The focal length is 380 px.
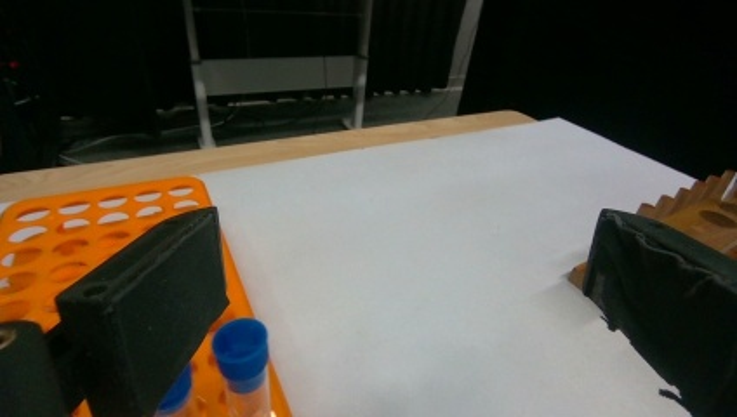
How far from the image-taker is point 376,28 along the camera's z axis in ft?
7.350

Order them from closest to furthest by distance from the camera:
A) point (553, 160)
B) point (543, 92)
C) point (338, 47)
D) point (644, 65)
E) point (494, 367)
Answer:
1. point (494, 367)
2. point (553, 160)
3. point (644, 65)
4. point (543, 92)
5. point (338, 47)

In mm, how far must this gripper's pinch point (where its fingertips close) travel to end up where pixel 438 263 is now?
218

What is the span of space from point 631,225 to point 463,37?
283.0cm

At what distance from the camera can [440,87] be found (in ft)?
8.924

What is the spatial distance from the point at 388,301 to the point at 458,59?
2.709m

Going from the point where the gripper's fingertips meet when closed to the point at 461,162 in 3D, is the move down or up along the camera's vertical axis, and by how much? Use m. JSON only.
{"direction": "up", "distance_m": 0.068}

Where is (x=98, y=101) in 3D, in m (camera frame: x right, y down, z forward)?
(-1.125, -0.449, 1.558)

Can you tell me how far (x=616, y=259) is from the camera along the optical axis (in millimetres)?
77

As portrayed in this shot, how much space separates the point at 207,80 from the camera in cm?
162.0

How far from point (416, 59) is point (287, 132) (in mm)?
1087

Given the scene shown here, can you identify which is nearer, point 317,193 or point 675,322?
point 675,322

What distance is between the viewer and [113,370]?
58 mm

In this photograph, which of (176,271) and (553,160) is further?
(553,160)

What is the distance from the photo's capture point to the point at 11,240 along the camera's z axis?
0.227 metres

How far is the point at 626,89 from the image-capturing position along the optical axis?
104.9 cm

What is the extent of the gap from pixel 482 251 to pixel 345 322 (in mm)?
149

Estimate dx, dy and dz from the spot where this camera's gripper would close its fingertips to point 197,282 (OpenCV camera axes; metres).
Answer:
(-0.045, 0.007, -0.037)

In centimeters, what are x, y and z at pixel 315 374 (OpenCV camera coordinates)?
(-3.2, 9.9, 22.7)

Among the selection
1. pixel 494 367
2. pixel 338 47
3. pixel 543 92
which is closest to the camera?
pixel 494 367

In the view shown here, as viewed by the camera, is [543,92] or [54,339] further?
[543,92]

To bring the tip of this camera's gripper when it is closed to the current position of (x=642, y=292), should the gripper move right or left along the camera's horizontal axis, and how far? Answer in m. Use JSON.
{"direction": "right", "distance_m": 0.042}

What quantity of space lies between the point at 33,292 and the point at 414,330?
221 mm

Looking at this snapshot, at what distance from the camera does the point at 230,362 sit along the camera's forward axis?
10.8 cm

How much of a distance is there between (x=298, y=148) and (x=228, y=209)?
0.585ft

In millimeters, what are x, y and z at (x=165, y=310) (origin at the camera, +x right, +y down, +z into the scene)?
(-36, 18, 67)

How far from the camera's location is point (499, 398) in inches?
8.90
